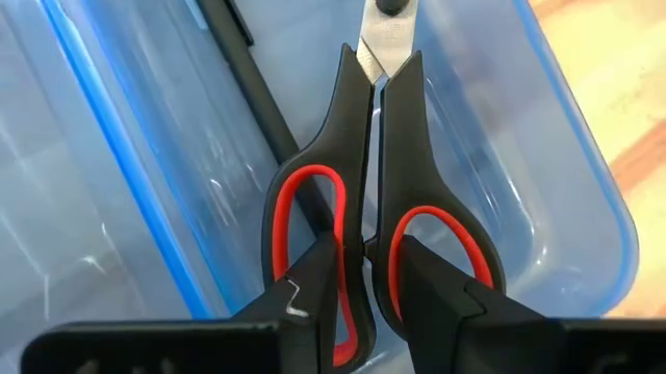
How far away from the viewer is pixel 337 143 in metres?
0.10

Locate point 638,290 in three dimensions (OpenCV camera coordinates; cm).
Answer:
(16.5, 5.5, 18.2)

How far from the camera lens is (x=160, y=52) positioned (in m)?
0.14

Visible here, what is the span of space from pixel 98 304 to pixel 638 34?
32.3cm

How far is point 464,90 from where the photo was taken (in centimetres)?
17.2

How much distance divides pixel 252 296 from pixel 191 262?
0.088ft

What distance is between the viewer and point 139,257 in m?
0.13

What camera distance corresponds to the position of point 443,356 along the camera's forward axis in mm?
68

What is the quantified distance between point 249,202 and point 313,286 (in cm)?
7.8

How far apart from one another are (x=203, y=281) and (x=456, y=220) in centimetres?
9.5

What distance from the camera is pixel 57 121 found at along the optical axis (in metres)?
0.13

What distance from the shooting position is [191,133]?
138 millimetres

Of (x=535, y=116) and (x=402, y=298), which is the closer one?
(x=402, y=298)

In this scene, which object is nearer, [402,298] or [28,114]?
[402,298]

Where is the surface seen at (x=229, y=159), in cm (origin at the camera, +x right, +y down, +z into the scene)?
(-4.4, -1.3, 14.0)

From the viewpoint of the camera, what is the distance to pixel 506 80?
7.15 inches

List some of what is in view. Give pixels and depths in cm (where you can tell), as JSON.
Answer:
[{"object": "red-handled scissors", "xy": [370, 224]}, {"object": "black pen", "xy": [255, 88], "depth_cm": 14.0}]

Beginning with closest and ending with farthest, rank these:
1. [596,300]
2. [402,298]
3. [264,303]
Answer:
1. [264,303]
2. [402,298]
3. [596,300]
